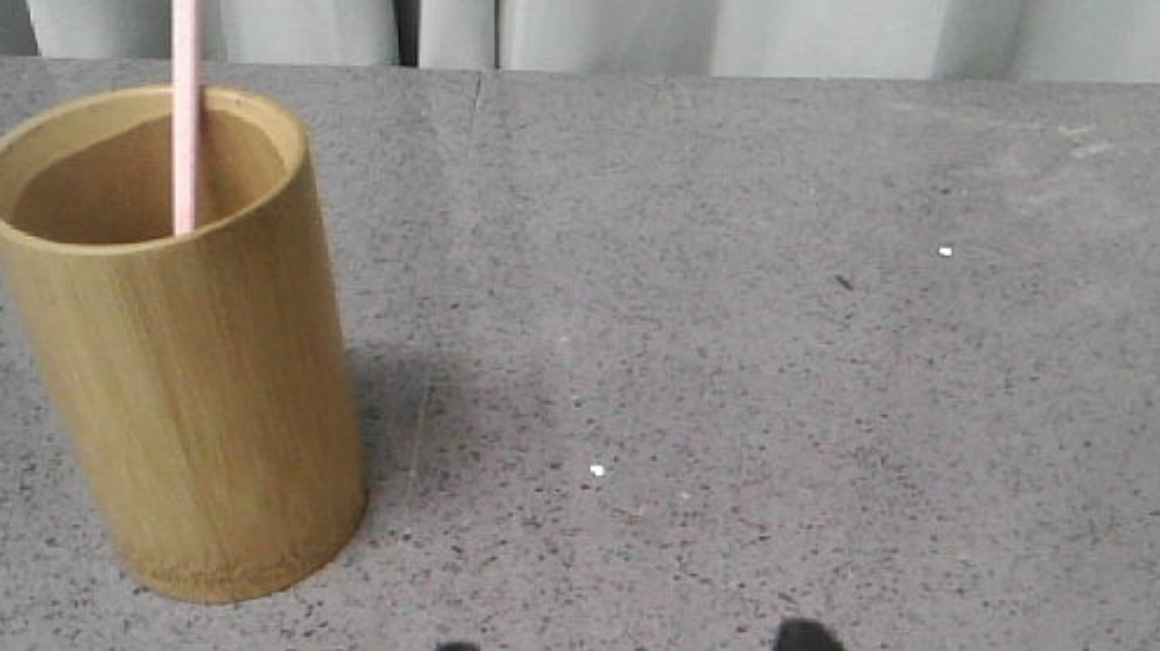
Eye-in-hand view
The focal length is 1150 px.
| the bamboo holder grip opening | 7.5 cm |
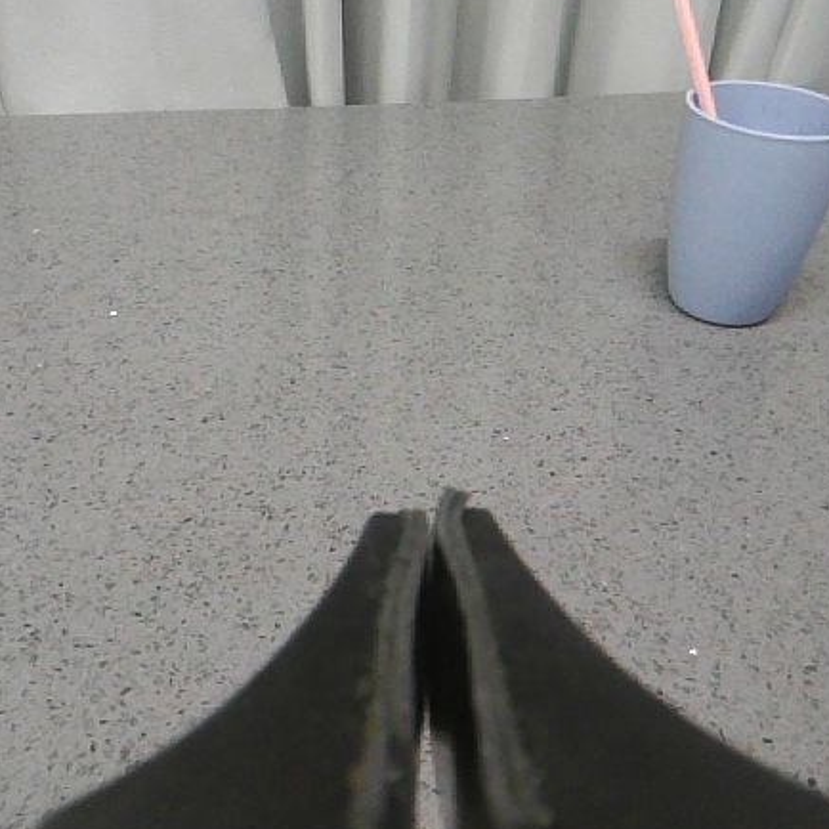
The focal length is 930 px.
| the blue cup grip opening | 6.8 cm |
